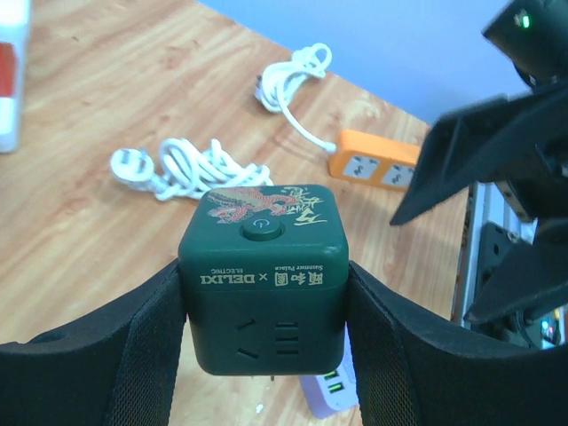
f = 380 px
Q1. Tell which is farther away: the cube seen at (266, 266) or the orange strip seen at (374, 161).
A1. the orange strip

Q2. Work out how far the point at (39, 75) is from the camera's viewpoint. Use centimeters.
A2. about 41.0 cm

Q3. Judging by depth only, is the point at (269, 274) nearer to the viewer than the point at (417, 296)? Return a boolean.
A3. true

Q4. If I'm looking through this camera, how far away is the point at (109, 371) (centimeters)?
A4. about 7.2 cm

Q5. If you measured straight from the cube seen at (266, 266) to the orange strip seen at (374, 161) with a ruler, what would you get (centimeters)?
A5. about 34.2 cm

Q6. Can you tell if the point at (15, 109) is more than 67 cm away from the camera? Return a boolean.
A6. false

